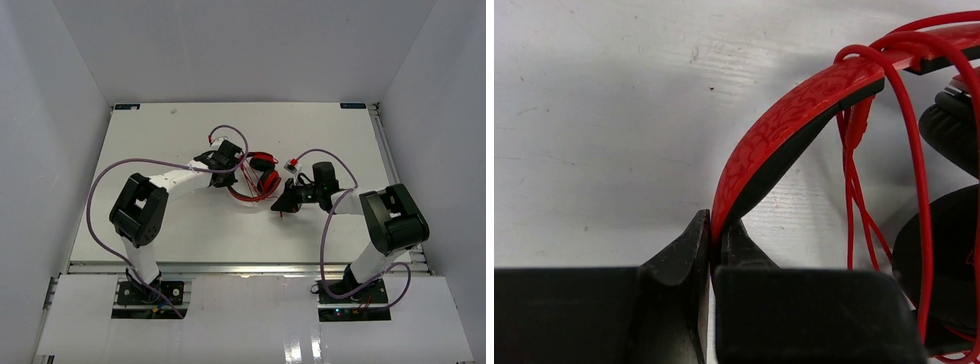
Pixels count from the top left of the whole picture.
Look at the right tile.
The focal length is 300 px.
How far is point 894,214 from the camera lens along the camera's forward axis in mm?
204

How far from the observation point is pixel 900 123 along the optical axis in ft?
0.612

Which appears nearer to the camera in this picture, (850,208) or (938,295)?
(938,295)

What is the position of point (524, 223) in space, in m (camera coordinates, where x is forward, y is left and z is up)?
(0.173, 0.122, -0.023)

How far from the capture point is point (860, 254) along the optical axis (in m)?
0.210

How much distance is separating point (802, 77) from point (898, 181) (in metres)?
0.096

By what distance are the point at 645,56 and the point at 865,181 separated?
0.153 m

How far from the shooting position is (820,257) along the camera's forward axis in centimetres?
20.6

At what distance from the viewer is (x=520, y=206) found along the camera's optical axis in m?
0.170

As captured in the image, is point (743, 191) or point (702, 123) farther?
point (702, 123)

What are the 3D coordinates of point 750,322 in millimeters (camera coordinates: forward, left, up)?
(31, -2, -15)

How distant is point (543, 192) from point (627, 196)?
0.155 ft

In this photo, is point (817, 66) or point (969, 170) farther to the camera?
point (817, 66)

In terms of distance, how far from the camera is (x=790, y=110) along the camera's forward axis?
0.098m

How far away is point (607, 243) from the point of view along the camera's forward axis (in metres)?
0.183

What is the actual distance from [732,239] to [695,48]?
109 millimetres

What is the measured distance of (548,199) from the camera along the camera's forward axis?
17.1 cm
